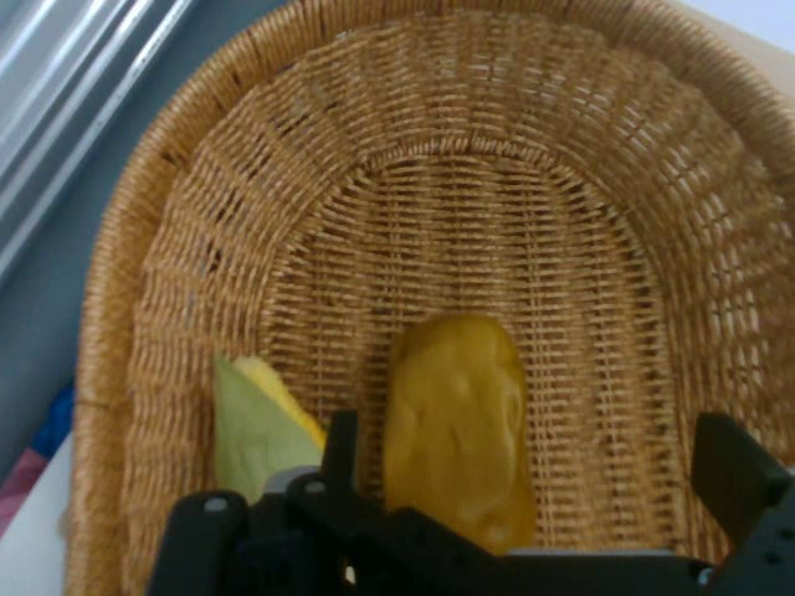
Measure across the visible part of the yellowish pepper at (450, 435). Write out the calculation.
Actual size ≈ 4.9 cm
Edges: (385, 440), (524, 431)
Apparent size = √((524 − 385)² + (440 − 431)²) = 139 px
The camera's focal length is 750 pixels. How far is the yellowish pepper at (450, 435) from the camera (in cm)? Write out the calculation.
Distance from the camera = focal length × actual size / apparent size = 750 × 4.9 / 139 = 26.4 cm
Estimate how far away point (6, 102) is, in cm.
37.8
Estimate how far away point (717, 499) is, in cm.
15.8
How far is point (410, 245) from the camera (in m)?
0.33
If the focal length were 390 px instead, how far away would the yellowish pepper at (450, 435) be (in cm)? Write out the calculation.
Distance from the camera = focal length × actual size / apparent size = 390 × 4.9 / 139 = 13.7 cm
